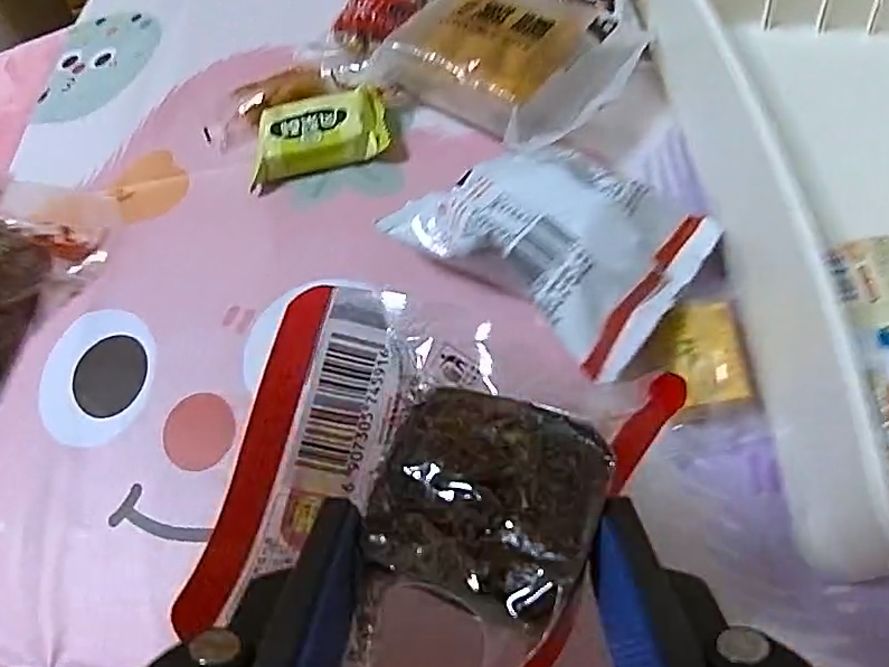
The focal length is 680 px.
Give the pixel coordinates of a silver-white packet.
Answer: (x=552, y=240)
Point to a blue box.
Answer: Not found
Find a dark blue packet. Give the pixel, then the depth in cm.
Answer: No dark blue packet in view
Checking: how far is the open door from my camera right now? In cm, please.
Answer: Not visible
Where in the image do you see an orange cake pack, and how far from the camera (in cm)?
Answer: (x=491, y=44), 29.3 centimetres
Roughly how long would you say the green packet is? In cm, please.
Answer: 6.9 centimetres
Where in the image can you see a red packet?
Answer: (x=379, y=10)
